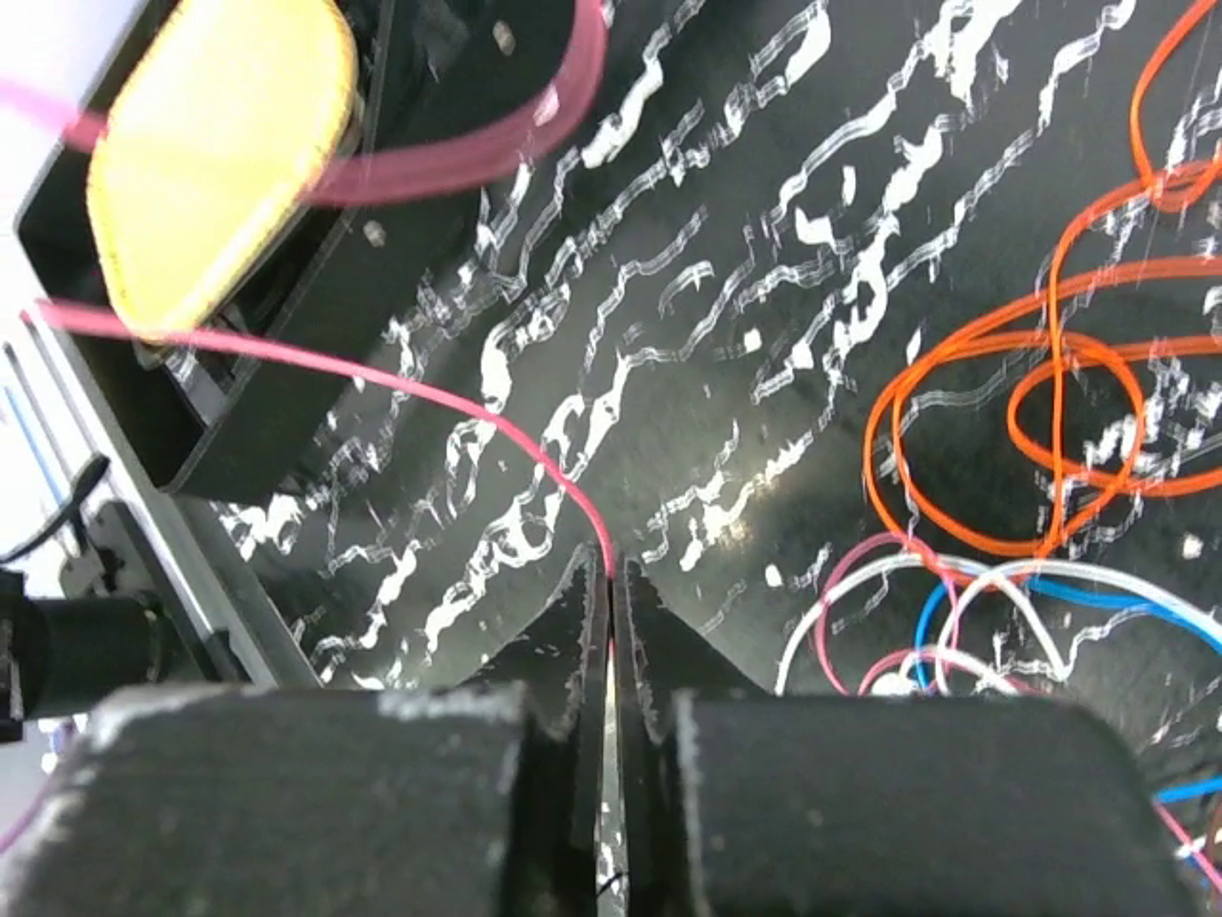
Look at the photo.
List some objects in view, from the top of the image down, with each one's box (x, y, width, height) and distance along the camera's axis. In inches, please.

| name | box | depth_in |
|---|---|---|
| orange cable | [863, 0, 359, 558] | 9.7 |
| yellow oval sponge | [86, 0, 271, 342] | 15.6 |
| black plastic box | [17, 0, 556, 504] | 12.7 |
| white cable | [934, 567, 135, 128] | 9.4 |
| blue cable | [915, 577, 307, 113] | 8.8 |
| white cable | [897, 646, 123, 49] | 9.4 |
| blue cable | [1155, 778, 67, 26] | 8.3 |

